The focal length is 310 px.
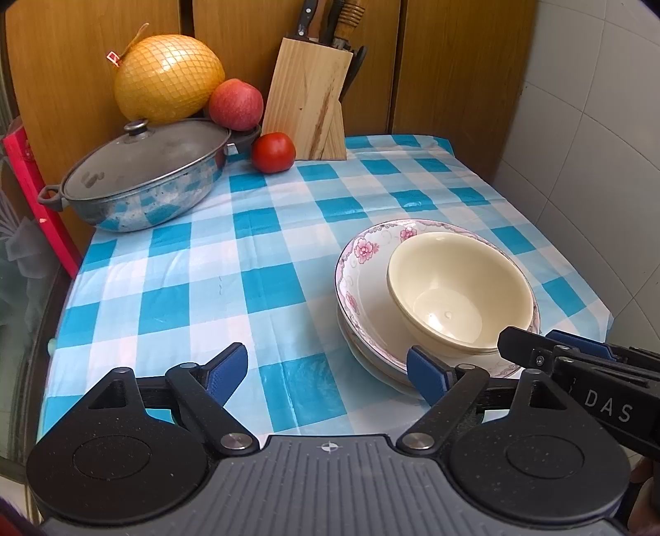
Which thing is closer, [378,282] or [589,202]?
[378,282]

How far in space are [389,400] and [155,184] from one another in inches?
12.75

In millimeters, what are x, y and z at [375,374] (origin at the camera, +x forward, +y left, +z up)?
(219, -34, -70)

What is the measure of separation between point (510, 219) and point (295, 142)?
14.84 inches

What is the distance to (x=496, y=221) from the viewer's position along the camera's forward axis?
1.353ft

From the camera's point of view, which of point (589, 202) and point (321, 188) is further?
point (589, 202)

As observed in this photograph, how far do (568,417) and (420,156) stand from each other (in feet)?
1.922

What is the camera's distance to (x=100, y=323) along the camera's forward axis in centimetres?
25.4

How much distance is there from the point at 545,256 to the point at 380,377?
327 millimetres

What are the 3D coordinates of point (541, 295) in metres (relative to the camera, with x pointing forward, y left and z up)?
(0.309, -0.257, -0.020)

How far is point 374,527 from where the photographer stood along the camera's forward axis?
0.038 m

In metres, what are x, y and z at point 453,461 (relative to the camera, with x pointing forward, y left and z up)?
(0.051, -0.026, -0.037)

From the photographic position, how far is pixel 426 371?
0.387 feet

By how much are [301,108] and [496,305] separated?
40.9cm

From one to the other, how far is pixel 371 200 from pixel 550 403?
0.383m

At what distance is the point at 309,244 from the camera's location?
1.147 ft

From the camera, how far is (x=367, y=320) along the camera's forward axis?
233 mm

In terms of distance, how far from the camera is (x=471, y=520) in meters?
0.036

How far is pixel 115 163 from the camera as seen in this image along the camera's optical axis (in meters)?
0.302

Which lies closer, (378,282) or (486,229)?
(378,282)

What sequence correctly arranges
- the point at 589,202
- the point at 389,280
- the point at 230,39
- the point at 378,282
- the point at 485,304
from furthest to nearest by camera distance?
the point at 589,202 → the point at 230,39 → the point at 378,282 → the point at 485,304 → the point at 389,280

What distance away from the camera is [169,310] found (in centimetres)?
27.4

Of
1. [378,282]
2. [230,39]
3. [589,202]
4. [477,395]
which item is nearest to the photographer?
[477,395]
